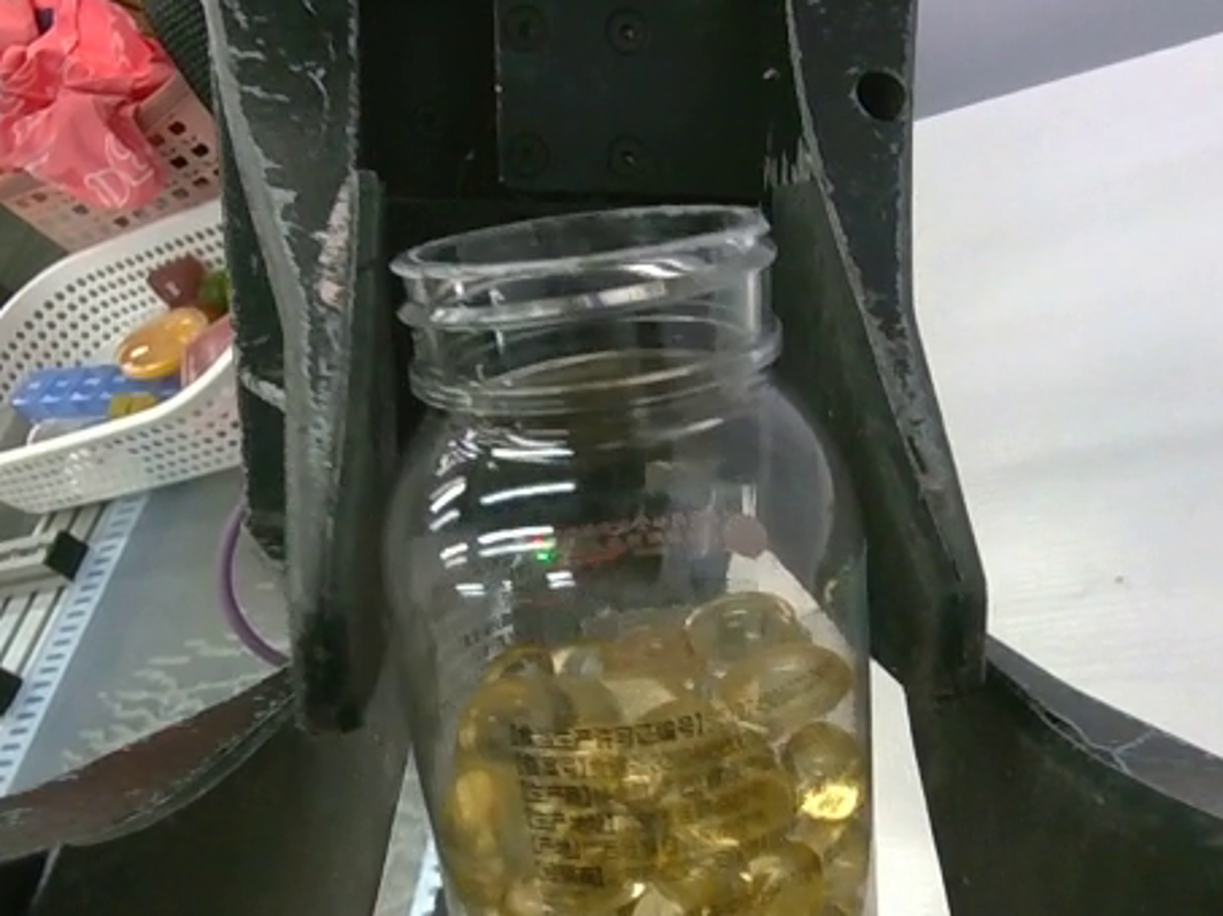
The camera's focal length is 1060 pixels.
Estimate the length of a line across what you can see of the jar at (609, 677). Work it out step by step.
Physical size ≈ 4.7 cm
Opposite edges: (402, 687), (866, 666)
Size in pixels = √((866 − 402)² + (687 − 666)²) = 464 px
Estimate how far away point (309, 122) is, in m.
0.119
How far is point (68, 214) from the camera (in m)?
0.871
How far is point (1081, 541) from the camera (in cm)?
44.7
